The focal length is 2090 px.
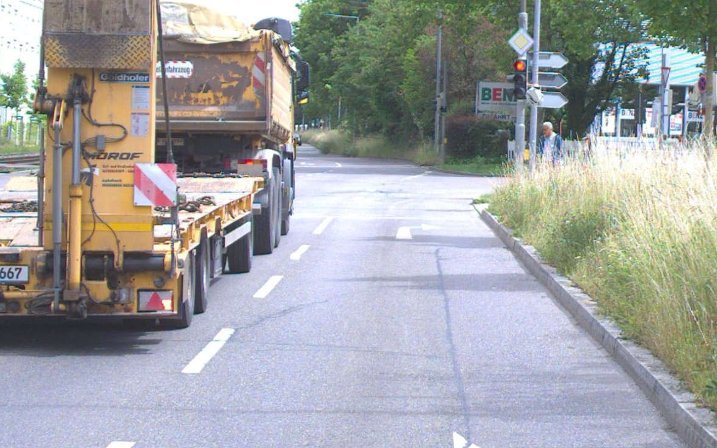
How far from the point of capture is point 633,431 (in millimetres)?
10848

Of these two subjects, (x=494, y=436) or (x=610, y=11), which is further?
(x=610, y=11)

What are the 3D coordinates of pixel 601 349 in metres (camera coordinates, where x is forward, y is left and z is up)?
(14.72, -1.71, -0.88)

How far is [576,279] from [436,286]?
162cm

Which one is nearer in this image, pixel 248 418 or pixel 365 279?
pixel 248 418

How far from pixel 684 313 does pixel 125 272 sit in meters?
3.95

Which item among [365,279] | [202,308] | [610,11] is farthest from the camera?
[610,11]

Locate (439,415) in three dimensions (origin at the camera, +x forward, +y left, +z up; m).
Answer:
(11.47, -0.44, -1.04)

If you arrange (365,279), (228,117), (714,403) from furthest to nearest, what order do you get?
(228,117)
(365,279)
(714,403)

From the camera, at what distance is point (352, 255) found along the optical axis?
25.9m

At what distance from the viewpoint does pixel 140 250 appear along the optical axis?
1406 centimetres

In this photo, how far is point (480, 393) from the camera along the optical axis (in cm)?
1247

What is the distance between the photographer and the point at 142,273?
14.1 meters

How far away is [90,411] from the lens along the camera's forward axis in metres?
11.7

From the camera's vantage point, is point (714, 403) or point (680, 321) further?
point (680, 321)

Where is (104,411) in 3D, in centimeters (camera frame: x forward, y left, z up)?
(1162, 140, -102)

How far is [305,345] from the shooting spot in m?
15.3

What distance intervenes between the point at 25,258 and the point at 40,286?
216 millimetres

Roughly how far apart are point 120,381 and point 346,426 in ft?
8.88

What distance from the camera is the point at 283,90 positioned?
2495cm

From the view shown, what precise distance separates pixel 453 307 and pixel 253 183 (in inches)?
155

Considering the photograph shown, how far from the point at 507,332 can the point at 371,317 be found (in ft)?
5.30

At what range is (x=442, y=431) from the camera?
10.9 metres
